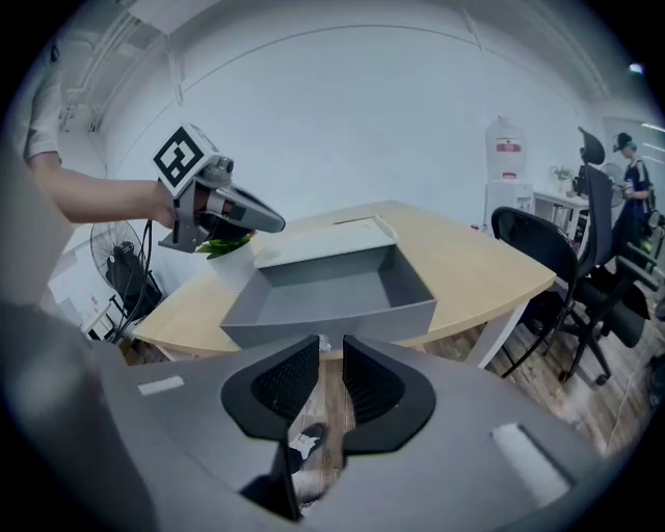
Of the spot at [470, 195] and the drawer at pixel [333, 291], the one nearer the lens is the drawer at pixel [333, 291].
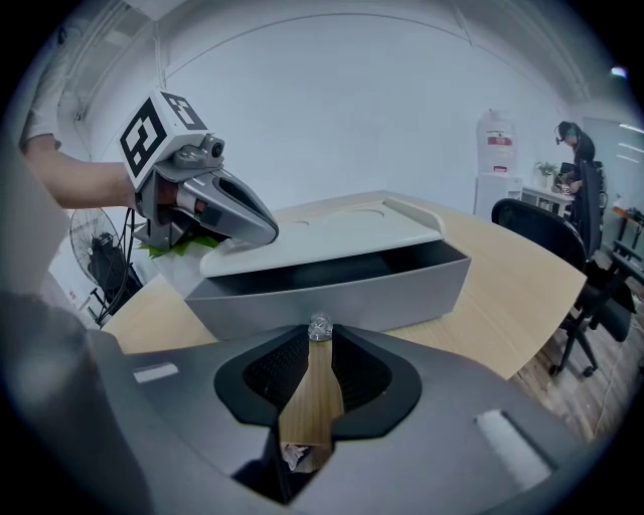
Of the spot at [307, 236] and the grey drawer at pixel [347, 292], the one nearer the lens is the grey drawer at pixel [347, 292].
